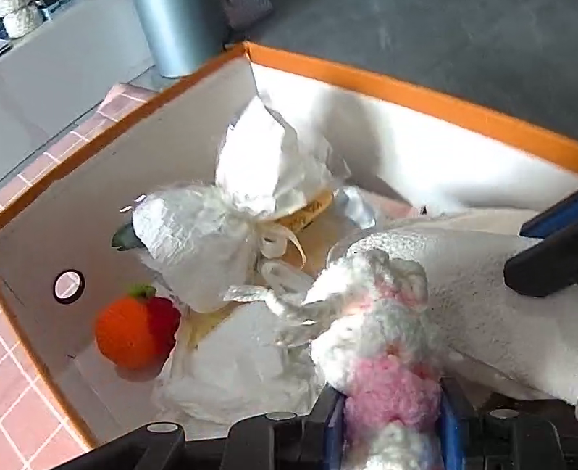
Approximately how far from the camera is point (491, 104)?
1123mm

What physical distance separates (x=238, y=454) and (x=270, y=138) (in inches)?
7.37

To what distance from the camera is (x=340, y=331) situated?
0.406 ft

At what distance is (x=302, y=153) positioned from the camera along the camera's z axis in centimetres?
26.6

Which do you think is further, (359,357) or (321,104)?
(321,104)

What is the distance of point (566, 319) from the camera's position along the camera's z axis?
0.509ft

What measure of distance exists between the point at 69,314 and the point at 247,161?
0.157m

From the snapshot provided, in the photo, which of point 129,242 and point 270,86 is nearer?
point 129,242

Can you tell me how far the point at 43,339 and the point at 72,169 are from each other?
0.330 ft

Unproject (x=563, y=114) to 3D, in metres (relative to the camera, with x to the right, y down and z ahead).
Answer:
(0.582, -0.271, 1.044)

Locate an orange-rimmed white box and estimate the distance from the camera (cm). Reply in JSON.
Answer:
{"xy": [424, 95], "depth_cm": 25.9}

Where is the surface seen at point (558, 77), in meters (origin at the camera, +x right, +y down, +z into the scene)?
(0.630, -0.389, 1.144)

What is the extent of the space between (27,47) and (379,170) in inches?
55.56

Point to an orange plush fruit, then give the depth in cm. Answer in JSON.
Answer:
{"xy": [130, 331], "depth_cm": 29.0}

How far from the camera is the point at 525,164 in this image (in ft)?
0.770

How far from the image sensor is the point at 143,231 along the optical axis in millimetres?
251

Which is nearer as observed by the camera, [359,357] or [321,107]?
[359,357]

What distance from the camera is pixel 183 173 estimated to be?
350 mm

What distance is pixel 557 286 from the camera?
153 millimetres
